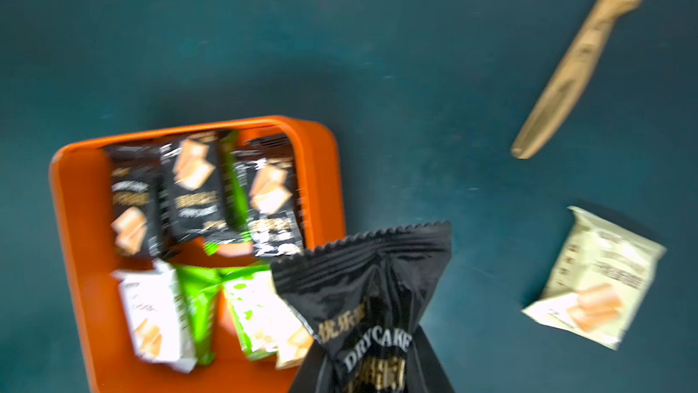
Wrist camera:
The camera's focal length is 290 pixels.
(1) To shove the storage box at 232,391 toward the middle of the image, which side of it do you press on, right or left?
Solution: Left.
(2) If you cropped inward from the right edge of this photo, which would be cut off first, the pale yellow packet at 603,270 or the black cookie packet at 137,225?
Solution: The pale yellow packet.
(3) Pushing the black cookie packet at 137,225 away from the pale yellow packet at 603,270: left or right, camera view?
Solution: Left.
(4) Would a gripper starting at the left edge of the image have more or less risk of hitting the white packet at 149,290 than one at the right edge?
Solution: More.
